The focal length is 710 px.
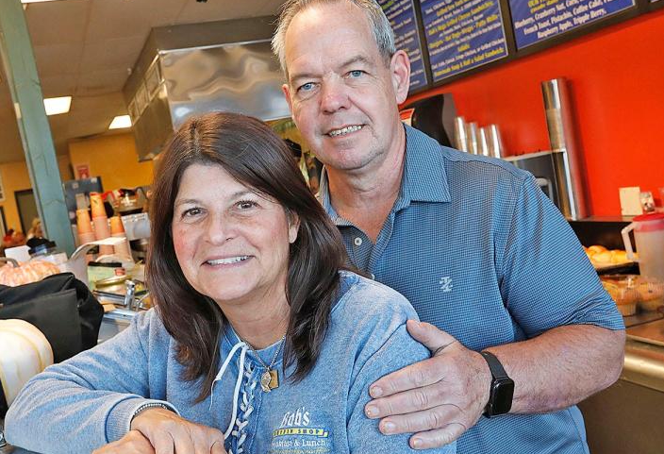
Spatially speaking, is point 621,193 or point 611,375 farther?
point 621,193

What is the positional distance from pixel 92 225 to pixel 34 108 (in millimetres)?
861

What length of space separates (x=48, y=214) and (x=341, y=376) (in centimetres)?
297

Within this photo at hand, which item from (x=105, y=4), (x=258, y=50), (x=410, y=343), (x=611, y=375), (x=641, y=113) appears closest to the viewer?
(x=410, y=343)

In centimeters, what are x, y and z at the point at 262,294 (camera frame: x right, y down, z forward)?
(-12, 11, 119)

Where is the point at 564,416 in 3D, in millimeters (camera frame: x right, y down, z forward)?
(477, 389, 1445)

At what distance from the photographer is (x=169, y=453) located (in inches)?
36.5

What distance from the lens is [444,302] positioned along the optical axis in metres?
1.43

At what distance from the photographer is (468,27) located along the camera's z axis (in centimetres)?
383

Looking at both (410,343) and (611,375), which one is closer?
(410,343)

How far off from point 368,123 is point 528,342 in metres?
0.58

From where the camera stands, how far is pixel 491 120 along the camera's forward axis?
12.8 feet

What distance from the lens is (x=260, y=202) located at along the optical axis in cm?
117

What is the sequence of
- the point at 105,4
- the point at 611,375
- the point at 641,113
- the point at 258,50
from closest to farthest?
the point at 611,375 < the point at 641,113 < the point at 105,4 < the point at 258,50

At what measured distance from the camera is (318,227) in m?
1.24

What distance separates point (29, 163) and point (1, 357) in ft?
8.46

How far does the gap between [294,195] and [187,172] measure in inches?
7.2

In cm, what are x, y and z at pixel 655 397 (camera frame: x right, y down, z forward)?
(94, 50, 206)

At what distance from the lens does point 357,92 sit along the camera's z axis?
1.57 meters

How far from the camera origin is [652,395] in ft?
6.78

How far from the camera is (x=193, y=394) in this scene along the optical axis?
4.02 feet

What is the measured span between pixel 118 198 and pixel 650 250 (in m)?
3.86

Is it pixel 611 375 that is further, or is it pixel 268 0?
pixel 268 0
